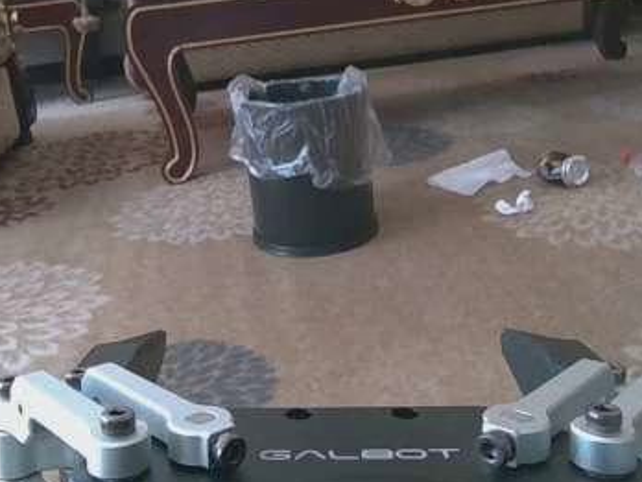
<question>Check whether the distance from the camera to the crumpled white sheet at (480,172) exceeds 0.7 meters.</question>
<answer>Yep</answer>
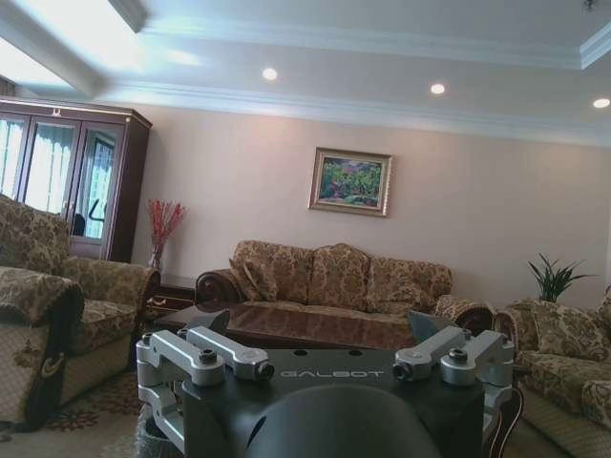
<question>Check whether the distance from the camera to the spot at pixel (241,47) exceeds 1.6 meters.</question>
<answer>Yep</answer>
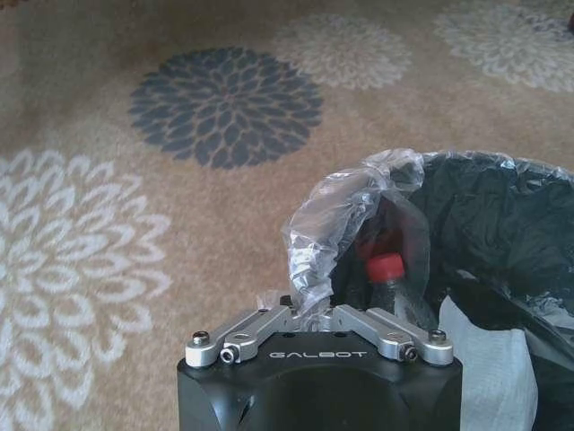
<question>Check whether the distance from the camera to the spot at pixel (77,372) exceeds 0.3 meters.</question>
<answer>Yep</answer>
